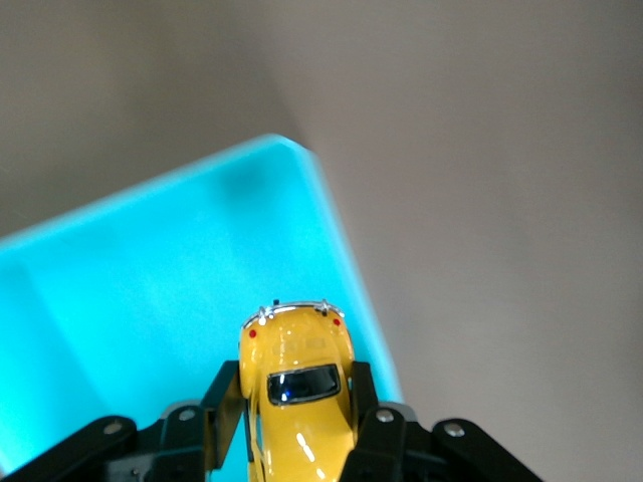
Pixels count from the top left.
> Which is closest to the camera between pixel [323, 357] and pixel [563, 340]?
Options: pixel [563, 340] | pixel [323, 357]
pixel [323, 357]
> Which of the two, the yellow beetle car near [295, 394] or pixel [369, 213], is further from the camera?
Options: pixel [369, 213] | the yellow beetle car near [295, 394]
pixel [369, 213]
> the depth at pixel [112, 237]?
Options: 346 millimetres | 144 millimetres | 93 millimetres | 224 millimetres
346 millimetres
